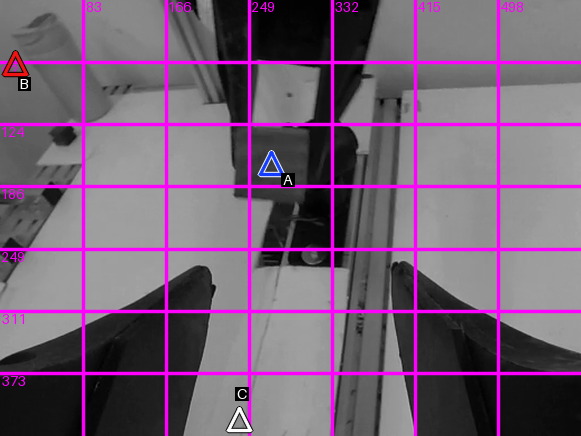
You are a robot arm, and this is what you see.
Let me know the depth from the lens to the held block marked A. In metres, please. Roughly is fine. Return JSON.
{"value_m": 0.19}
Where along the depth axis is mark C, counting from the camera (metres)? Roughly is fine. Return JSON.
{"value_m": 0.45}
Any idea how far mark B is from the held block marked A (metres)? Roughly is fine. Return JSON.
{"value_m": 1.01}
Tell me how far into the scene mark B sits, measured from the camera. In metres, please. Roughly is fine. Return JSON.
{"value_m": 0.95}
